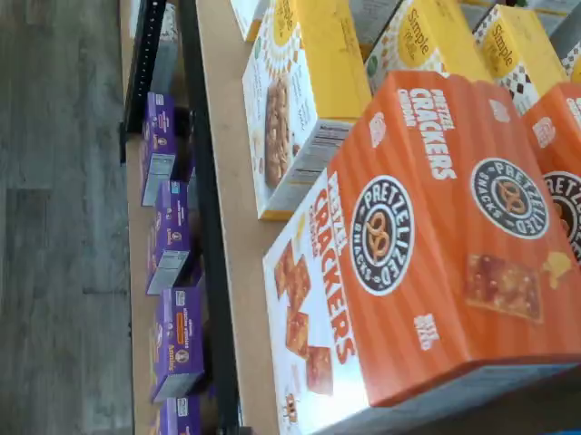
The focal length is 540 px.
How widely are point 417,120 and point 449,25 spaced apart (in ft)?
0.762

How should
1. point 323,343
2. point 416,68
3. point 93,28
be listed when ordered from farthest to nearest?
point 93,28
point 416,68
point 323,343

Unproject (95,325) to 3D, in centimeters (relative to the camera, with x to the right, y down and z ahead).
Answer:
(-39.3, 19.1, 107.0)

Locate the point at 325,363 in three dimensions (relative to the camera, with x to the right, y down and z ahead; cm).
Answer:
(1.5, 7.6, 30.5)

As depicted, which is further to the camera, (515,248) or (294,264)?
(294,264)

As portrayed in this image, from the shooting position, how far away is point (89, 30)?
4.687 feet

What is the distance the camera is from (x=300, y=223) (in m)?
0.353

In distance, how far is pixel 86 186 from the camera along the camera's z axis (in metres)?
1.207

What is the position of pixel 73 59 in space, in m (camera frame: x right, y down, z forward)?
(-0.556, -0.417, 1.366)

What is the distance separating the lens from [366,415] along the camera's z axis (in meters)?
0.277

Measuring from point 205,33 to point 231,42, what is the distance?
26mm

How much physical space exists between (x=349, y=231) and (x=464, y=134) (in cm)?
7.5

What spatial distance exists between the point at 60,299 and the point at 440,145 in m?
0.996

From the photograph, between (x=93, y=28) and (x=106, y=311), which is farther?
(x=93, y=28)

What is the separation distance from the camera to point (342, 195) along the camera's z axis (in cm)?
29.5

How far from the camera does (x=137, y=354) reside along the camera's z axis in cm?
100.8

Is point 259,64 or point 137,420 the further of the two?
point 137,420

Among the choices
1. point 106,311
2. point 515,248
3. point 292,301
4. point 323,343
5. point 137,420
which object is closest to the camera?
point 515,248

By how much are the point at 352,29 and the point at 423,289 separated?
0.236m

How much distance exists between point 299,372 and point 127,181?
0.943m

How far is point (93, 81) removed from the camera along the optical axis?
135.3 centimetres

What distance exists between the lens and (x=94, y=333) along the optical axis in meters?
1.062

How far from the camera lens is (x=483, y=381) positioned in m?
0.228
